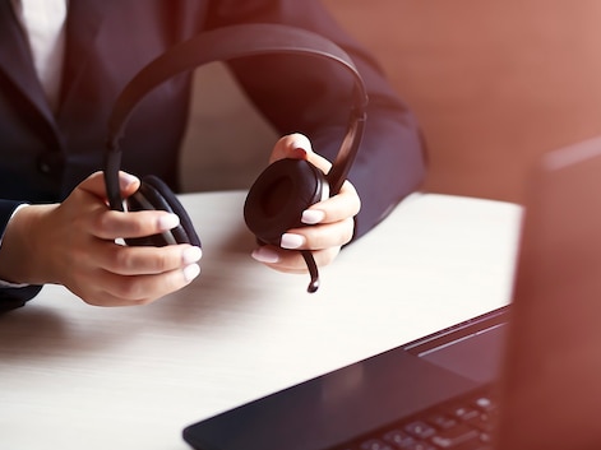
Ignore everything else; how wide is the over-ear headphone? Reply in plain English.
17.2 centimetres

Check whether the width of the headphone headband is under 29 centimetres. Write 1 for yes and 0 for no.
1

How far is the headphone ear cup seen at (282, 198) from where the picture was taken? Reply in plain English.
Its depth is about 101.1 centimetres.

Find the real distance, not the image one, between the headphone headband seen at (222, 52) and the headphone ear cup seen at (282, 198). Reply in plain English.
About 14.8 centimetres.

